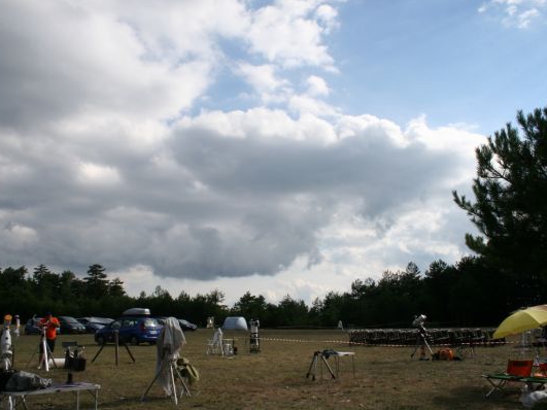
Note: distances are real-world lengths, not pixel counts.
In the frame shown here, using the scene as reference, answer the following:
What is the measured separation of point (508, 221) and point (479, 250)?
164 centimetres

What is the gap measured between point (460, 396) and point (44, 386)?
7617 mm

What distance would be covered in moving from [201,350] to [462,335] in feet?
39.6

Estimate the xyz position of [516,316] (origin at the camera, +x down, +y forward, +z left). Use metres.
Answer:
(2.30, 11.81, -5.00)

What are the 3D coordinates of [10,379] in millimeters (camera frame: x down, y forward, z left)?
(2680, 8668, 4031)

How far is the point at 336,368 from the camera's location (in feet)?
50.3

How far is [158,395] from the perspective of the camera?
11.5 metres

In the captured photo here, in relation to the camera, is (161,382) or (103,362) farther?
(103,362)

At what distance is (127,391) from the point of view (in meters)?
12.1

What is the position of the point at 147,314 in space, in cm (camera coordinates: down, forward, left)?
(814, 4207, 933)

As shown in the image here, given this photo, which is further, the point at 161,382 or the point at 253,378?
the point at 253,378

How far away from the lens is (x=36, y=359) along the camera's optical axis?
2016 centimetres

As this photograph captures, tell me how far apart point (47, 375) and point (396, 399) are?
9645 millimetres

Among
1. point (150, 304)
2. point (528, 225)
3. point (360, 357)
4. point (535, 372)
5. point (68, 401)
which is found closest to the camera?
point (68, 401)

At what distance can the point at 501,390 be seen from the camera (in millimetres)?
11451

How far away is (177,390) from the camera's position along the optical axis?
11.6 m

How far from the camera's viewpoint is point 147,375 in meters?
15.1

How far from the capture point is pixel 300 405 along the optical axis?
33.8 ft

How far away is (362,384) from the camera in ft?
42.6

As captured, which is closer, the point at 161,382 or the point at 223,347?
the point at 161,382

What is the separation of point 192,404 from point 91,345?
829 inches

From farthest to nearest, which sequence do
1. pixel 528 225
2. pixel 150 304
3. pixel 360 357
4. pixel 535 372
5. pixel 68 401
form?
pixel 150 304
pixel 360 357
pixel 528 225
pixel 535 372
pixel 68 401

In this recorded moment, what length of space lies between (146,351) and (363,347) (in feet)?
35.0
